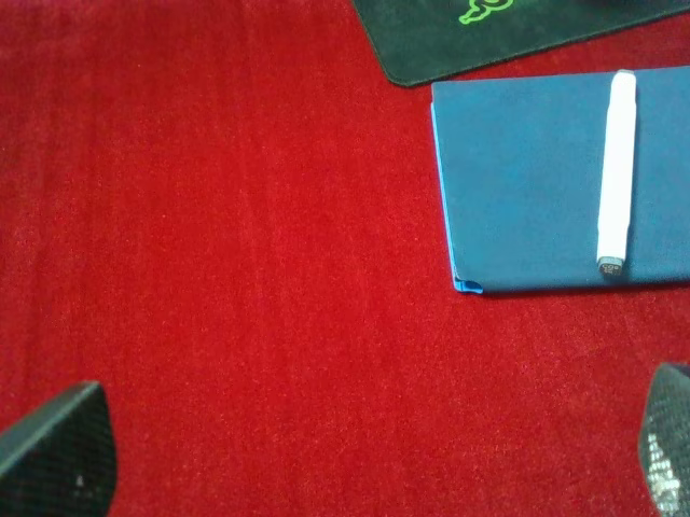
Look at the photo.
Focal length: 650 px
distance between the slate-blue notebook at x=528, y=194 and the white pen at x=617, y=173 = 5.3 centimetres
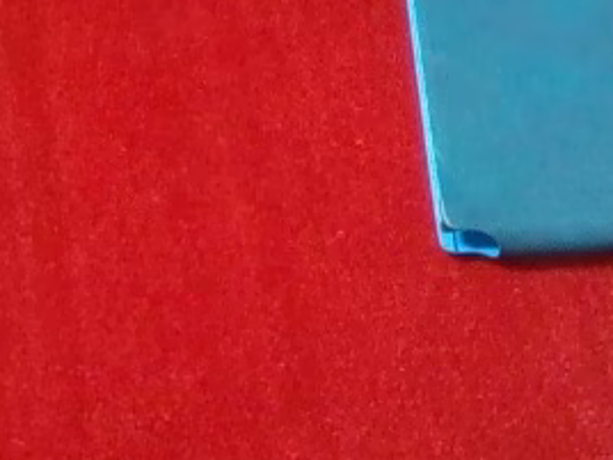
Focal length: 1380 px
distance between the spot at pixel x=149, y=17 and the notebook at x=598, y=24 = 13.3 centimetres
